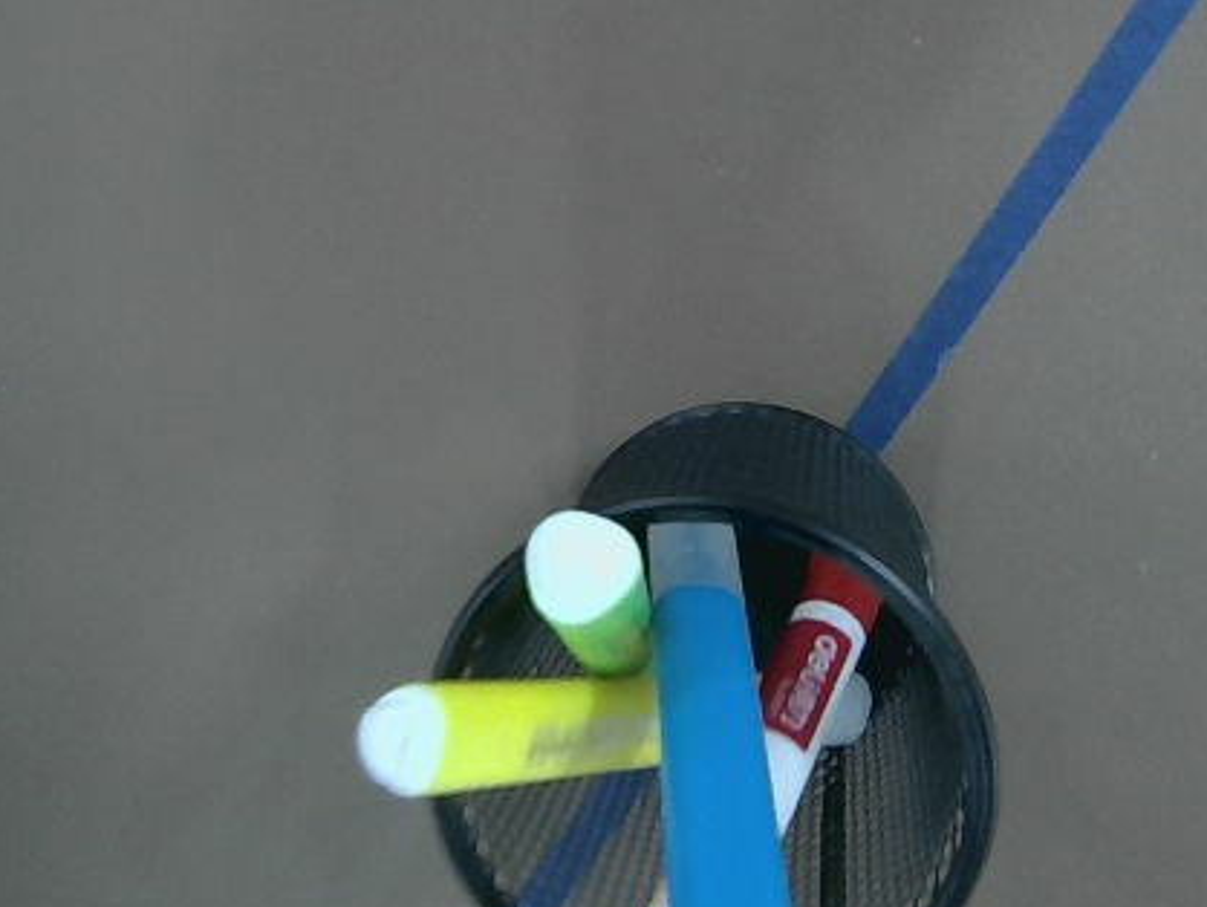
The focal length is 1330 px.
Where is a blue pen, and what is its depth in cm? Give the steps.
Location: (729, 885)
Endpoints: (661, 784), (768, 777)
Span in pixels = sqrt((768 - 661)^2 + (784 - 777)^2) = 107 px
True span: about 1.4 cm
Depth = focal length * true span / span in pixels = 1330 * 1.4 / 107 = 17.4 cm
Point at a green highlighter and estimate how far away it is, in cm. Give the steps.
Location: (587, 590)
Endpoints: (529, 593), (648, 593)
Span in pixels = 648 - 529 = 119 px
True span: about 1.7 cm
Depth = focal length * true span / span in pixels = 1330 * 1.7 / 119 = 19.0 cm
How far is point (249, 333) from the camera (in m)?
0.307
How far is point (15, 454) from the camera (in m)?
0.321
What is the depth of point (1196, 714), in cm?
28.6
